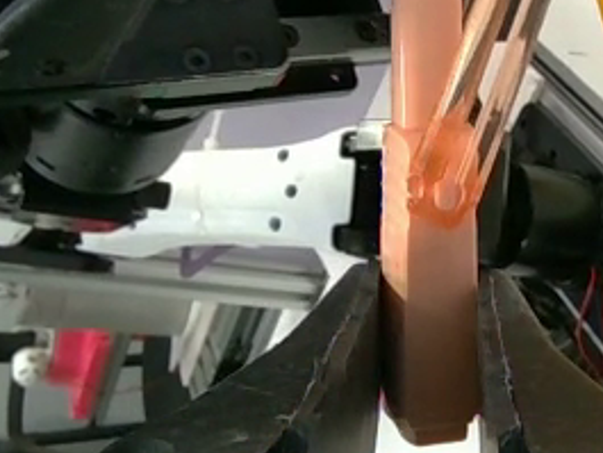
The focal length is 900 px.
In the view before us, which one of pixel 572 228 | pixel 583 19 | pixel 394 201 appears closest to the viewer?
pixel 394 201

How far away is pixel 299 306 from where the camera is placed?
0.834m

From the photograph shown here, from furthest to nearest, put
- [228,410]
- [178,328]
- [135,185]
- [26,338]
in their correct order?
[26,338], [178,328], [135,185], [228,410]

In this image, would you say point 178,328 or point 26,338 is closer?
point 178,328

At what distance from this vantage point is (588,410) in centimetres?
8.4

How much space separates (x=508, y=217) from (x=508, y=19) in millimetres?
328

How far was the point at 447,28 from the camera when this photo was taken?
126 millimetres

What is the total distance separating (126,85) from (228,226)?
1.028 feet

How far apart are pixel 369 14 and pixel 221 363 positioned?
0.883 m

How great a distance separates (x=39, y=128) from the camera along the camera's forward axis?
10.55 inches

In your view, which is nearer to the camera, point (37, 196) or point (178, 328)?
point (37, 196)

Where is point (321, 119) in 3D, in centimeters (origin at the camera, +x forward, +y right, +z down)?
(77.2, 1.9, -9.2)

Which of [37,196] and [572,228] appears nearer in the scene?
[37,196]

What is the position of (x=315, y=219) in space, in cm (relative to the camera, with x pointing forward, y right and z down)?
(44.6, 0.8, -0.4)

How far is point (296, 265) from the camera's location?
0.820 meters

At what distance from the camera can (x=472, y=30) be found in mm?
125

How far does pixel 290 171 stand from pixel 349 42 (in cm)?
26.6

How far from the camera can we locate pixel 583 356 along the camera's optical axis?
0.477 meters

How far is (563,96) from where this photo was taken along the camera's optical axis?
53.5 centimetres

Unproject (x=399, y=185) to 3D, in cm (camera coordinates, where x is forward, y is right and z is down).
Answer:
(12.9, 1.4, -0.6)

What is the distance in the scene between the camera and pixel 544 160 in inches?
20.91

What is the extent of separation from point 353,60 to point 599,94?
34.8 cm

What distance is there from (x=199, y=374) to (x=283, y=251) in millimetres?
327
